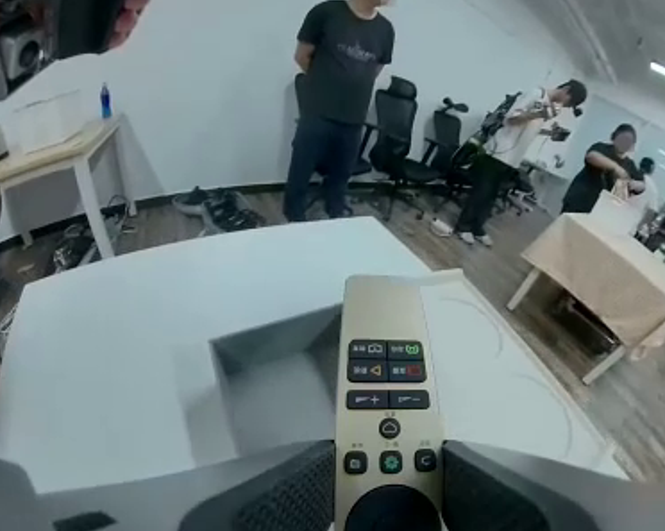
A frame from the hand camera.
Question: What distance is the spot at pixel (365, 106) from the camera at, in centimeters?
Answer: 144.7 centimeters

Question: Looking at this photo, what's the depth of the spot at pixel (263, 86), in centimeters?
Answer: 196.8 centimeters

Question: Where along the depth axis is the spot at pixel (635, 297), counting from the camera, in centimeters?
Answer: 84.3 centimeters

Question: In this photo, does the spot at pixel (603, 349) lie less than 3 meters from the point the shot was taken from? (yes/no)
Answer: yes

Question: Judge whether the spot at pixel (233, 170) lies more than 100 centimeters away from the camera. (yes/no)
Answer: yes

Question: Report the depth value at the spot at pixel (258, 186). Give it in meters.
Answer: 2.437 meters

